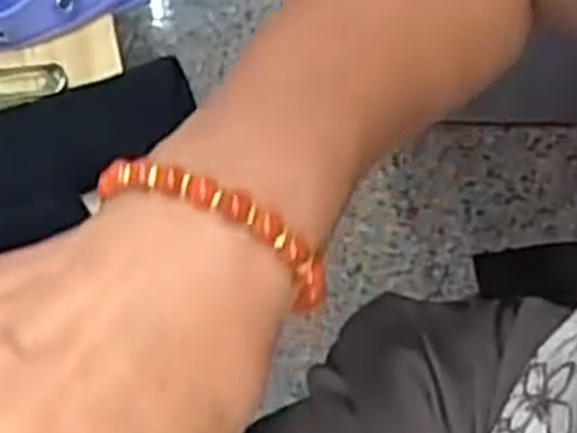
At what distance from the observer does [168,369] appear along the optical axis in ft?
0.758

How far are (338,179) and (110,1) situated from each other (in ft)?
0.917

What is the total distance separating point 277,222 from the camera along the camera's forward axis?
0.812 ft

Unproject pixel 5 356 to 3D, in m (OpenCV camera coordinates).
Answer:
(-0.065, 0.032, 0.223)

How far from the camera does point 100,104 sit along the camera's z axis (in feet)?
1.512

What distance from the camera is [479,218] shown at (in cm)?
122.5

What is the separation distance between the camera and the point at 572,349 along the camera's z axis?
472mm

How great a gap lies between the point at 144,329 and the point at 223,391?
0.078 ft

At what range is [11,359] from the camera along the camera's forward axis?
222 mm

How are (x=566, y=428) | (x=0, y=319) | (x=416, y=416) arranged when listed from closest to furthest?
(x=0, y=319) < (x=566, y=428) < (x=416, y=416)

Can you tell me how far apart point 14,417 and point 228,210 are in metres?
0.072

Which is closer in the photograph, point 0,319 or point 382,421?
point 0,319

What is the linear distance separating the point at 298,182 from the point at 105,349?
68mm

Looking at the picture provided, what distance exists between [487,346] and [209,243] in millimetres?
321

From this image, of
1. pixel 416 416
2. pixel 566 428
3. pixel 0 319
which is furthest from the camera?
pixel 416 416

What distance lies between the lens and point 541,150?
1240mm

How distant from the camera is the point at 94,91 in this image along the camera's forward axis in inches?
18.17

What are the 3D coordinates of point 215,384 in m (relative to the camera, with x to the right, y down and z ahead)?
(-0.017, 0.040, 0.236)

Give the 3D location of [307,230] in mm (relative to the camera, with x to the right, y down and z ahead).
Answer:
(4, 4, 254)

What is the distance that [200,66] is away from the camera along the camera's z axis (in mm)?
1290

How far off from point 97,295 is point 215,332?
0.030 m

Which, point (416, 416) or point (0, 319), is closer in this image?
point (0, 319)
